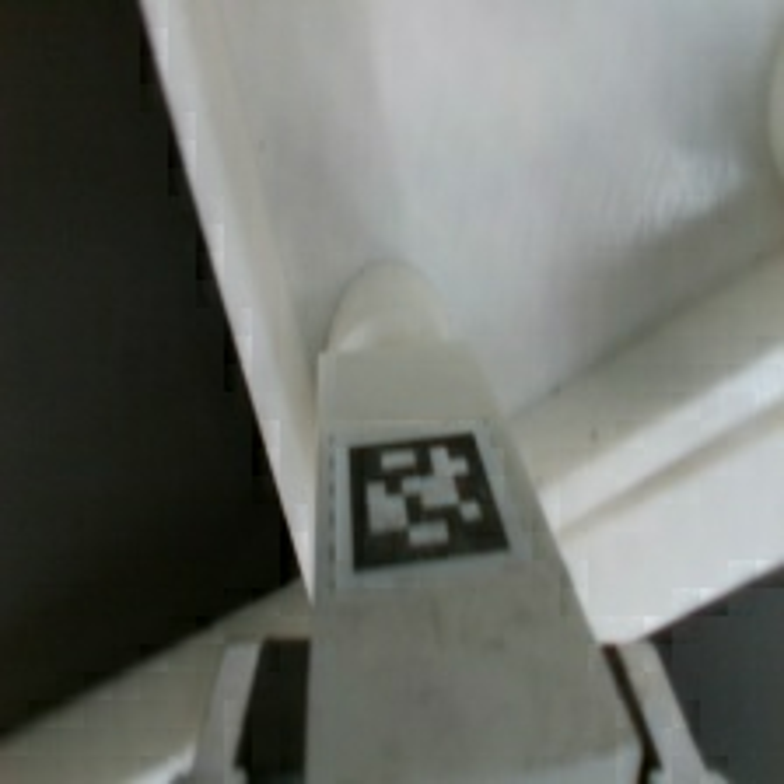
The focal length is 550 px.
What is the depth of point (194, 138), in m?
0.11
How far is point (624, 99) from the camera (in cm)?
13.5
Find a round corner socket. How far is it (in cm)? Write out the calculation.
Position in the image: (386, 302)
Edges: (337, 310), (438, 300)
Size in pixels = √((438 − 337)² + (310 − 300)²) = 101 px
Actual size ≈ 2.5 cm
Distance from the camera = focal length × actual size / size in pixels = 550 × 2.5 / 101 = 13.6 cm
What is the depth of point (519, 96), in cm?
13.4
